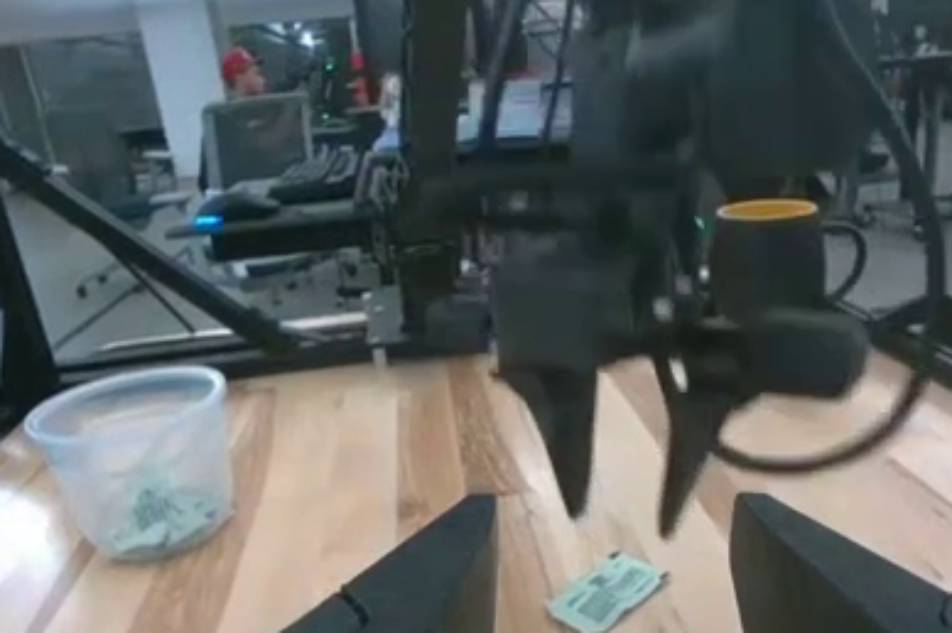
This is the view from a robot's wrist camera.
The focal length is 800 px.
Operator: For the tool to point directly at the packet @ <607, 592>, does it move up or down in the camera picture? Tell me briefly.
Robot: Needs to go down.
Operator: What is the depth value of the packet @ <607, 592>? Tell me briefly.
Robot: Depth: 15.4 in.
